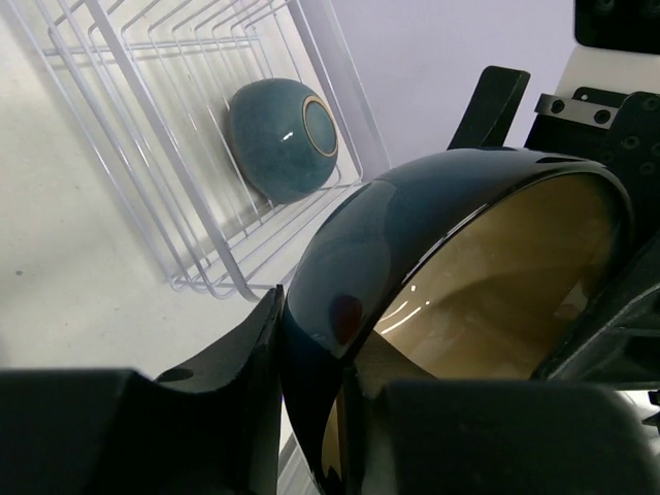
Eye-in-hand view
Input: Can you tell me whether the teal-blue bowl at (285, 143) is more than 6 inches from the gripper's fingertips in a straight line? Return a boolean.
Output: True
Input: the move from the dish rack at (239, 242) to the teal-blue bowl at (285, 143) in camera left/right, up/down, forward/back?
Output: Right: 1.9 inches; up: 3.9 inches; back: 0.7 inches
